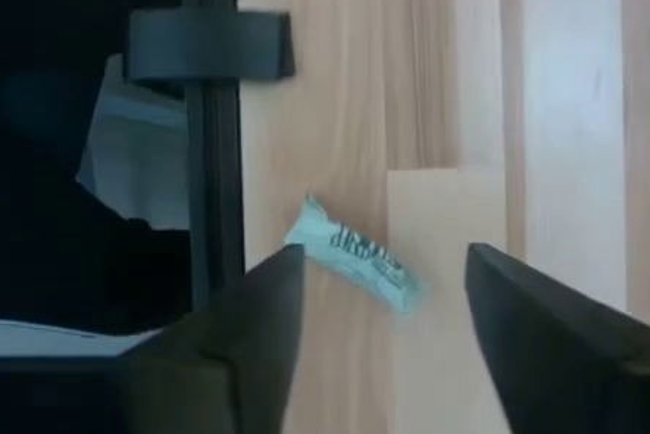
Is the clamp at 211,47 within 30 mm of the gripper's line of approach? Reply YES or NO. Answer: NO.
Along the tool's pointing axis, how far past the tip is the clamp at 211,47 in millimetres? Answer: Approx. 81 mm.
